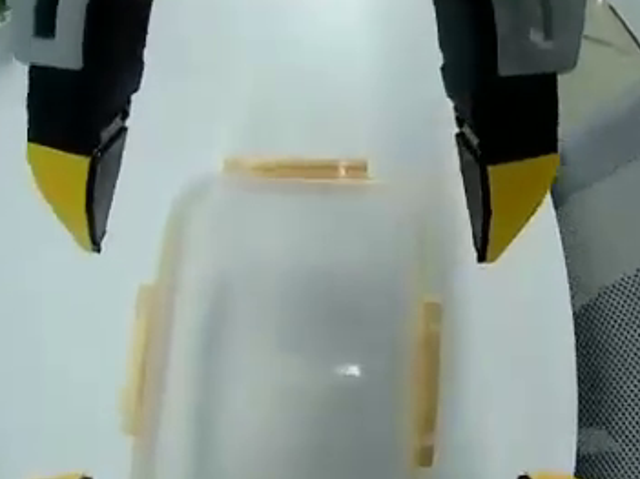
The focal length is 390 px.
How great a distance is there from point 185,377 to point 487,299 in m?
0.179

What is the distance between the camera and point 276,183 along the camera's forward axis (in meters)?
0.247

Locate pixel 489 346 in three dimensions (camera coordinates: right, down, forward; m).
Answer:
(0.095, 0.057, 0.195)

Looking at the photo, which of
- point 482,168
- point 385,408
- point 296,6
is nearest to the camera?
point 482,168

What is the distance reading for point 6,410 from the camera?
0.635 feet

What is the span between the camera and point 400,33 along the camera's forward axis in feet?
1.021

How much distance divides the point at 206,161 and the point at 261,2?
216 millimetres

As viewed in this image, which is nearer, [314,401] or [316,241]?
[314,401]

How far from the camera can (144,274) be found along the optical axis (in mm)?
227

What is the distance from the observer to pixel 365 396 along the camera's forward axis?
0.189 meters

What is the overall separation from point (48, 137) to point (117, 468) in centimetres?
19.4

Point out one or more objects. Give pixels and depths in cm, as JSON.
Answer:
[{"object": "container", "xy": [279, 388], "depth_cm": 19.3}]

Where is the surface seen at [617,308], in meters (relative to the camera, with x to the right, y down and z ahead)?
(0.203, 0.038, 0.203)

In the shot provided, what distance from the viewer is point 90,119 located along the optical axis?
0.079 m

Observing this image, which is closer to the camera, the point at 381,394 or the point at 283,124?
the point at 381,394

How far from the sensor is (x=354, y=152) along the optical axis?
254 millimetres

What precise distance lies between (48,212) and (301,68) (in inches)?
9.26

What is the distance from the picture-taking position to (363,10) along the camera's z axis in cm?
33.1
